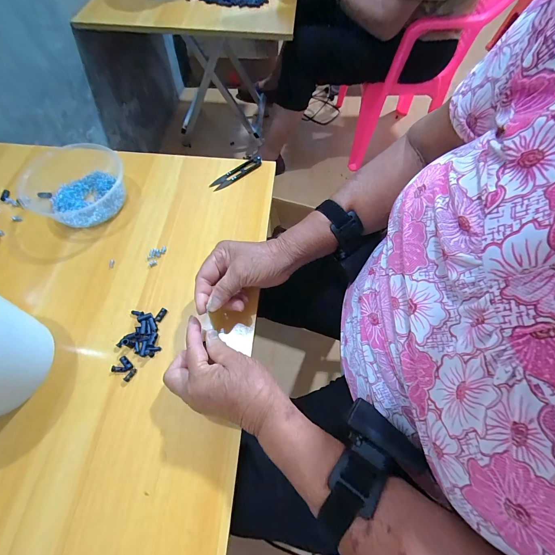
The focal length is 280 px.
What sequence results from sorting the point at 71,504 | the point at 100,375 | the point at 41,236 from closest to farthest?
the point at 71,504, the point at 100,375, the point at 41,236

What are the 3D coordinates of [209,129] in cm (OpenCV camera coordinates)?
(-30.4, -66.6, 123.6)

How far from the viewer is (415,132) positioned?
31.3cm

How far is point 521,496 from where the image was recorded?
14.2 centimetres

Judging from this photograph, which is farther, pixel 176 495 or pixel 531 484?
pixel 176 495

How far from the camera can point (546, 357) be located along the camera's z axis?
140 millimetres

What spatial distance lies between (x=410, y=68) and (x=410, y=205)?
936 millimetres

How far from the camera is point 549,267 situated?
0.470 feet

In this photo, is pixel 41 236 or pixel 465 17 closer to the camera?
pixel 41 236

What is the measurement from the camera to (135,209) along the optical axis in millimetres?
454

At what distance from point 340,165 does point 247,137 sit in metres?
0.445

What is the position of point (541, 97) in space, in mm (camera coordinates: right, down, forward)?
(159, -109, 167)

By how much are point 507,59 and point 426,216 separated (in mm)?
122

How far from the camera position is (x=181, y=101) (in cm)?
134.3

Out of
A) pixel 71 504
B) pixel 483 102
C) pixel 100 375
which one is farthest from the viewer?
pixel 100 375

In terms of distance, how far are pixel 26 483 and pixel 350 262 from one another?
43.5 cm

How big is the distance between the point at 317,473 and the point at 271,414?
0.190 feet

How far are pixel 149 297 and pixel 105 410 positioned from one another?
0.473 ft

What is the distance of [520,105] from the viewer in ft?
0.584

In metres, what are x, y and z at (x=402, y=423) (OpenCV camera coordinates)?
(0.117, 0.138, 0.262)

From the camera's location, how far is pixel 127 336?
0.353m

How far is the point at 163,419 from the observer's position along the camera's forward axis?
316 millimetres

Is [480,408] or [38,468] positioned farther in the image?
[38,468]
